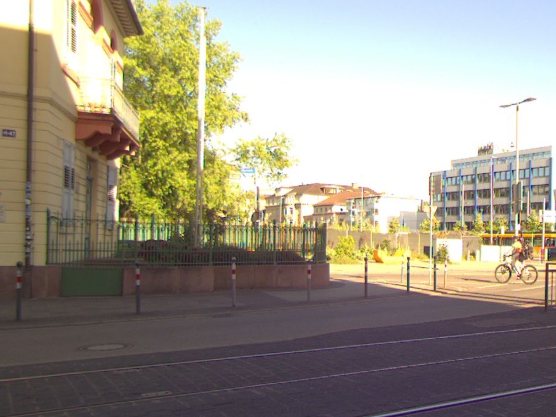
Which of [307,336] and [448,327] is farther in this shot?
[448,327]

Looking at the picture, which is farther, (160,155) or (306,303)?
(160,155)

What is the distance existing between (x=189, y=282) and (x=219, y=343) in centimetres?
822

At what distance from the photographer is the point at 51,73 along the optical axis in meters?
15.9

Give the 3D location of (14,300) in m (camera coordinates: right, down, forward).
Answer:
(-5.24, 1.83, 13.99)

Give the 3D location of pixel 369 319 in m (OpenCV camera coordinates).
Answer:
(1.62, 1.89, 10.92)

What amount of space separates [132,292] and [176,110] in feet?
130

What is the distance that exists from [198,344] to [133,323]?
3165 mm

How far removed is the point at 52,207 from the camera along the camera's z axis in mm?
15893

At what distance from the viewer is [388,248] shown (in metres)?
52.1

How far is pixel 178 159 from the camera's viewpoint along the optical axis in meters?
58.7

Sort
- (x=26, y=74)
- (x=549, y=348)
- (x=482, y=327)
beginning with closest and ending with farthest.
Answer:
(x=549, y=348) < (x=482, y=327) < (x=26, y=74)

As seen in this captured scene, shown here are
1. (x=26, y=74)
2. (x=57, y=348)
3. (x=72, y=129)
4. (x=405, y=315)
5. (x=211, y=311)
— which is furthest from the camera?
(x=72, y=129)

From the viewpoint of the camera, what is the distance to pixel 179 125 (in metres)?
58.8

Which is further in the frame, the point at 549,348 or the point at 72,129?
the point at 72,129

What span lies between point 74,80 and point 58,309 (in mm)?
7466

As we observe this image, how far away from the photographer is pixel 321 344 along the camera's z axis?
8113 millimetres

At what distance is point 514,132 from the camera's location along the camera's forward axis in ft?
105

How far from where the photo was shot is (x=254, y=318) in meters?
11.4

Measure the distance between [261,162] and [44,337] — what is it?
51334mm

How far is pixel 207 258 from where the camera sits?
656 inches

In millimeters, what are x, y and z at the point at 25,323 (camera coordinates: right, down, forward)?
(-4116, 1865, 11375)

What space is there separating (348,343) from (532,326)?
11.1ft
